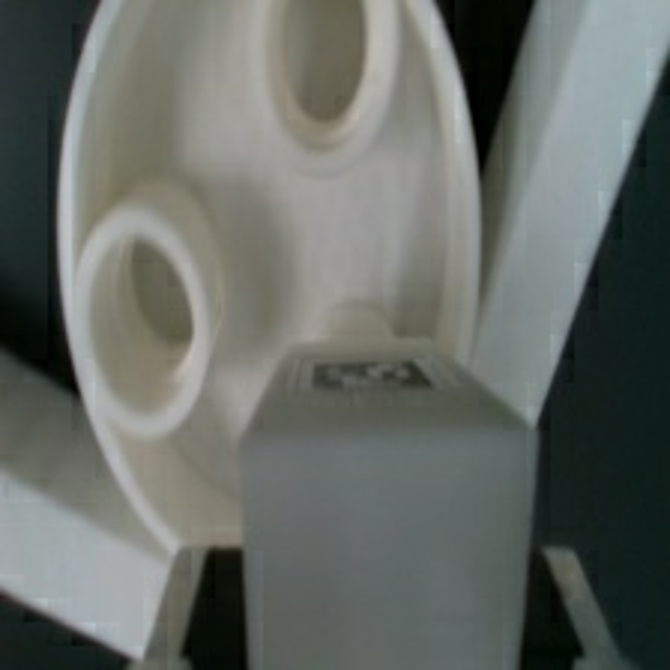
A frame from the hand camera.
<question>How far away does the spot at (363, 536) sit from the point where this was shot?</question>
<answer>roughly 0.061 m</answer>
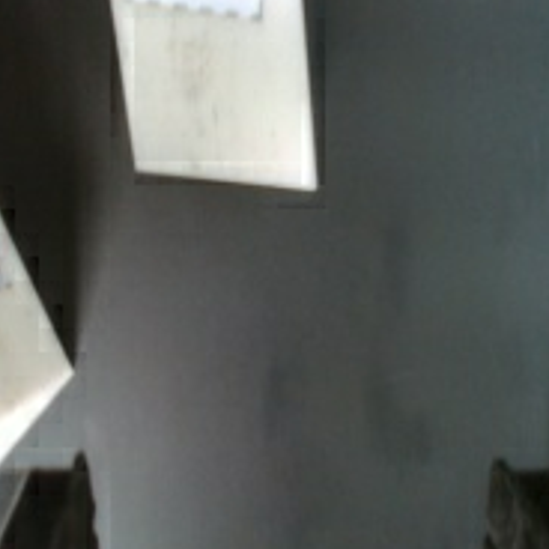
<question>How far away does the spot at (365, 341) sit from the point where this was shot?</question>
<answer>roughly 0.136 m</answer>
